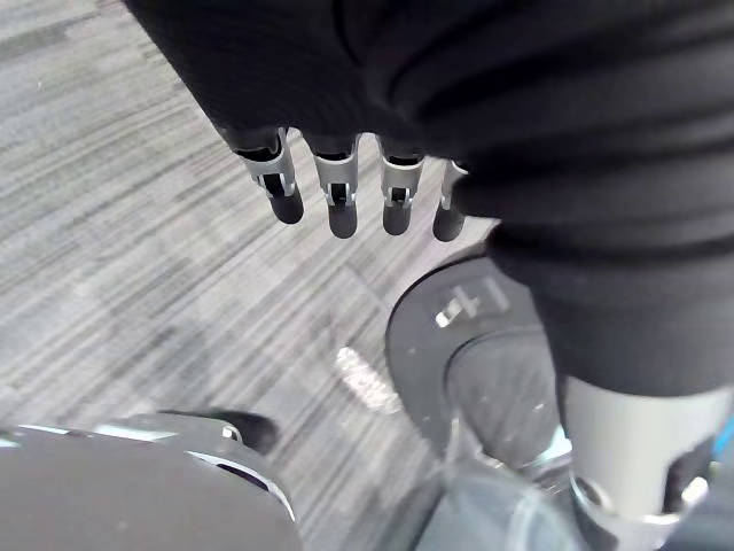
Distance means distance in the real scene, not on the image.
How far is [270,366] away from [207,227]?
10.48 inches

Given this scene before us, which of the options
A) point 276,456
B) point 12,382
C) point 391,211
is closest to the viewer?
point 391,211

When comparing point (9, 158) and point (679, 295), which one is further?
point (9, 158)

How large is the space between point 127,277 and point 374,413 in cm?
49.8

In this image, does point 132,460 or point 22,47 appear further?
point 22,47

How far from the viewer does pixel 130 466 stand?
0.210 meters

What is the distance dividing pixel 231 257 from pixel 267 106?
578mm

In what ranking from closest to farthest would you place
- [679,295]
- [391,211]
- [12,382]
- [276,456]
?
[679,295] → [391,211] → [12,382] → [276,456]

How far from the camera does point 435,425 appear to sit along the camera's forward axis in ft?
1.316

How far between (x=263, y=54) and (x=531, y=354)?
0.930 feet

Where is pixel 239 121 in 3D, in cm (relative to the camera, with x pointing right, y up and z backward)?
(-3.5, 4.2, -8.9)

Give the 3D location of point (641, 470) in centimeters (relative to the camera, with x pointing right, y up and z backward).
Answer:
(8.8, -6.1, -11.4)

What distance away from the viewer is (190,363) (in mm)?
552

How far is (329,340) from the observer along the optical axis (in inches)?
26.87

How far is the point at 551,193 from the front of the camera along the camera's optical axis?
64 mm

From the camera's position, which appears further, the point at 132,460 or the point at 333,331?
the point at 333,331

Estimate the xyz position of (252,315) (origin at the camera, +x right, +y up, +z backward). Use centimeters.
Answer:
(-21.9, -5.2, -61.4)

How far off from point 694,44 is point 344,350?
2.233 ft

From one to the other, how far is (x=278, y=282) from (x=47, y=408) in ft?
1.178

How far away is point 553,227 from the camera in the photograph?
0.252 ft

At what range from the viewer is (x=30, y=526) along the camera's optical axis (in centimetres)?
15.8

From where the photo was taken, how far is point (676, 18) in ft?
0.135

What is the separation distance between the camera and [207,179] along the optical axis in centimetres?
61.6
